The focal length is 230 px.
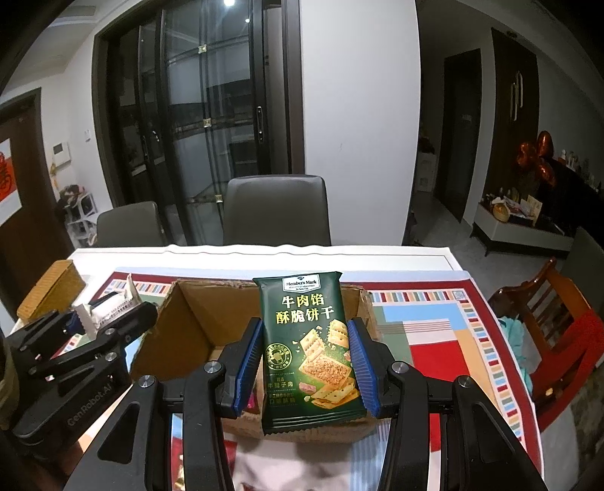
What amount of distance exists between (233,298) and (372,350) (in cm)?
21.3

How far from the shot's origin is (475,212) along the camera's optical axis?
192.0 cm

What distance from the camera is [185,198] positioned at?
4.783 feet

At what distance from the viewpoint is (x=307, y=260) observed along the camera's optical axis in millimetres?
549

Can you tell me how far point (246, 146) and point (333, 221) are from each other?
679mm

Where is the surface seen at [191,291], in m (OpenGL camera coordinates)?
(-0.145, -0.040, -0.269)

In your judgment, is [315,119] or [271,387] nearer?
[271,387]

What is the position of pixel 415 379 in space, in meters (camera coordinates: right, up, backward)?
(0.038, -0.041, -0.067)

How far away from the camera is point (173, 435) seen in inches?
8.51

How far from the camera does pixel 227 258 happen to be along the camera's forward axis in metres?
0.565

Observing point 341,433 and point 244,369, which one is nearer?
point 244,369

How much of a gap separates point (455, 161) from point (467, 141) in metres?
0.391

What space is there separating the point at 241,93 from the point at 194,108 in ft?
1.045

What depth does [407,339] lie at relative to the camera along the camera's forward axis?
0.354m

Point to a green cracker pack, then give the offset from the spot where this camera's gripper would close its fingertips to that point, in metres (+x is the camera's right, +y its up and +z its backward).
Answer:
(310, 348), offset (0.001, -0.007, 0.021)

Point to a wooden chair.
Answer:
(544, 302)

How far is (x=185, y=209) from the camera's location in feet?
4.895

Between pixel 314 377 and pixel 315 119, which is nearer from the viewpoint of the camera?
pixel 314 377

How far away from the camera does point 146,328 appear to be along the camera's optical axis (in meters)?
0.130
